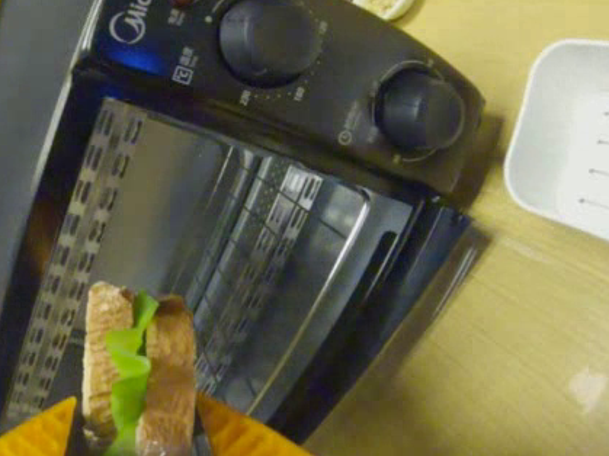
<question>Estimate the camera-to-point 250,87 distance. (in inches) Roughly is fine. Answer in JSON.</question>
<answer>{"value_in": 6}</answer>
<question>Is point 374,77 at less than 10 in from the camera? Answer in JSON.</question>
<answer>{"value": true}</answer>
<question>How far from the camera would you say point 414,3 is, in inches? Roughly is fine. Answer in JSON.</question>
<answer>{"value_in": 12}</answer>
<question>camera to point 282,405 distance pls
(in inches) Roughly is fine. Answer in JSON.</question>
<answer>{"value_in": 9}</answer>
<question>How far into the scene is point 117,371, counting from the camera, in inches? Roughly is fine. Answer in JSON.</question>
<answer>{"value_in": 5}</answer>
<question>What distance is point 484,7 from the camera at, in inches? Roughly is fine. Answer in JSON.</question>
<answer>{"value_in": 9}</answer>
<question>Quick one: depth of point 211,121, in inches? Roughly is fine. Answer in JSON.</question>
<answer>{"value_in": 6}</answer>
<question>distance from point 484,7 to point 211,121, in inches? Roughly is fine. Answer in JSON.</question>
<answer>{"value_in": 8}</answer>
